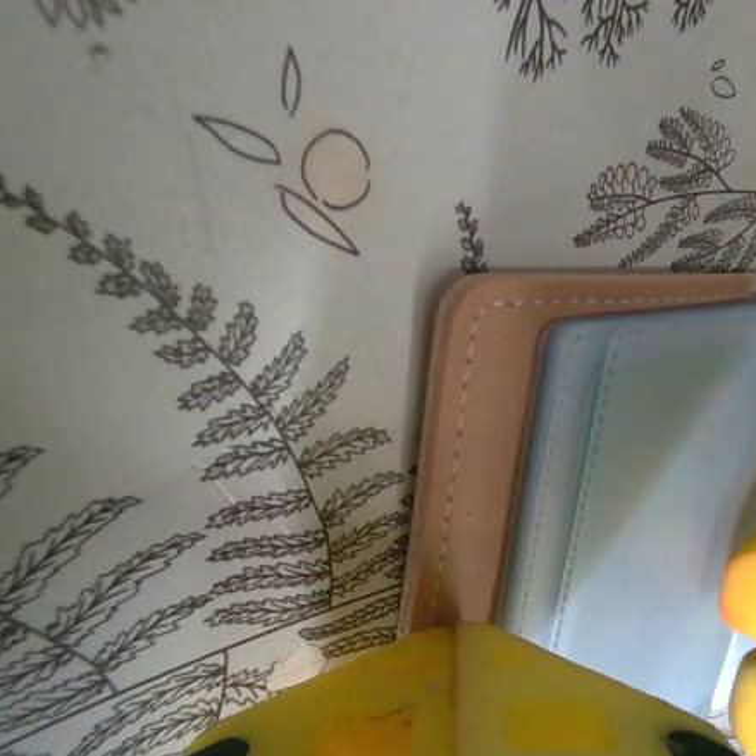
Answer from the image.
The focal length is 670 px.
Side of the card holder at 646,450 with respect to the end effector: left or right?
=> right
